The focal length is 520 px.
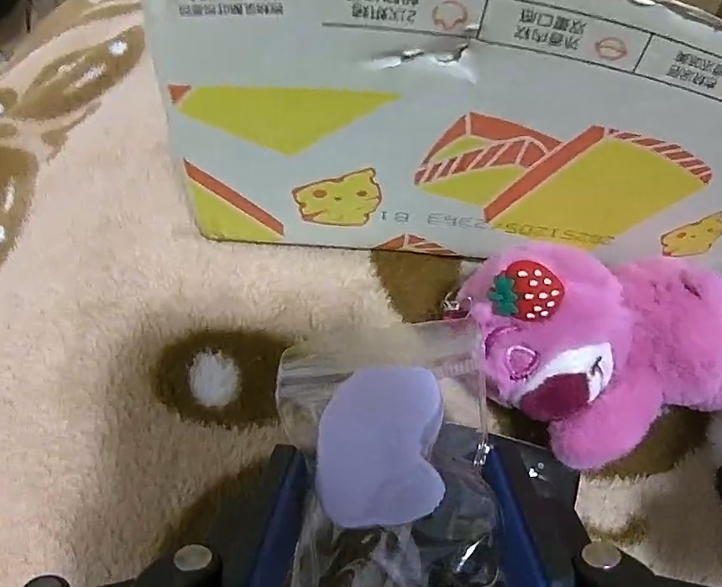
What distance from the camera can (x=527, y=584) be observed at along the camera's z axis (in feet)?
0.23

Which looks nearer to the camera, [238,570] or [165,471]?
[238,570]

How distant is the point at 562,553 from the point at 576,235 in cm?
11.7

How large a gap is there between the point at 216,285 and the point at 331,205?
0.163 ft

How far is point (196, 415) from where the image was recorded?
6.02 inches

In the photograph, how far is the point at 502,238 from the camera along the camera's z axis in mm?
168

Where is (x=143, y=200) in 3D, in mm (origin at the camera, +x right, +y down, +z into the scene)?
(-89, -39, 196)

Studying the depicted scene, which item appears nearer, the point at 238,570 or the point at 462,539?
the point at 238,570

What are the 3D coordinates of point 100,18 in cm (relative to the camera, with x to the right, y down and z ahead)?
(-19.0, -19.9, 30.1)

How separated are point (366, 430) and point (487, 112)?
0.08m

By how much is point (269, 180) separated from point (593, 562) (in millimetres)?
131

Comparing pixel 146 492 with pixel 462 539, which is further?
pixel 146 492

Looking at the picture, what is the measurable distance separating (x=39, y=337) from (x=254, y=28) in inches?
5.33

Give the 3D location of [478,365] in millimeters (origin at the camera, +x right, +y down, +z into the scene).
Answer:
(28, 17, 121)

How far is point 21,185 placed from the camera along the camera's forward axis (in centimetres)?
21.3

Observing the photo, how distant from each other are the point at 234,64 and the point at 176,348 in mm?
92

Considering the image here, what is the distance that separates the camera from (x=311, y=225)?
0.556 feet

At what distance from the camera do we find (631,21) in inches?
3.68

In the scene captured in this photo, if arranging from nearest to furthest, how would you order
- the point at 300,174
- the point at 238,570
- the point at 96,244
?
1. the point at 238,570
2. the point at 300,174
3. the point at 96,244

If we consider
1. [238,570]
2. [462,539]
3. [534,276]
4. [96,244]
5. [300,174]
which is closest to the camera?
[238,570]

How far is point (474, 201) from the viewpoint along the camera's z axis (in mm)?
154

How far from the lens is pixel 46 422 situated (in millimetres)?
149

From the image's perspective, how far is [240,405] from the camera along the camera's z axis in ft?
0.51
